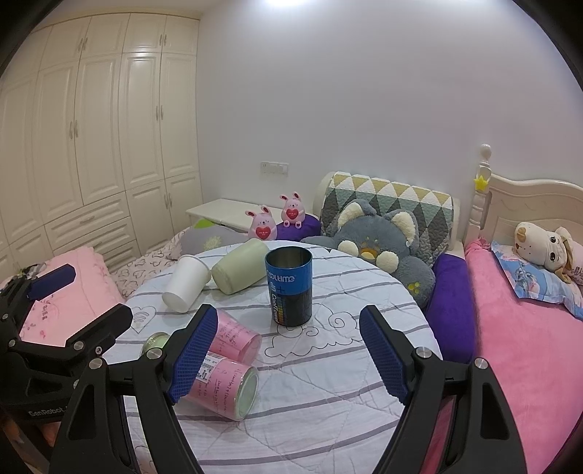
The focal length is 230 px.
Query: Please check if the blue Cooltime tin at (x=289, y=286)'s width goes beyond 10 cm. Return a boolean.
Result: False
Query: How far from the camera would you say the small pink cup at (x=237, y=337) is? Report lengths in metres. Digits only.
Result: 0.248
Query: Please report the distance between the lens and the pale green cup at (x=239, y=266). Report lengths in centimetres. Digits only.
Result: 39.1
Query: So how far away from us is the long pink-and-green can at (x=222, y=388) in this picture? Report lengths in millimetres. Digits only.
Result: 179
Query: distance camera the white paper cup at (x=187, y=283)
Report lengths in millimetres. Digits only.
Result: 352
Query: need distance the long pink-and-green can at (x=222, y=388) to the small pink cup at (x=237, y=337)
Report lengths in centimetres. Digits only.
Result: 7.5
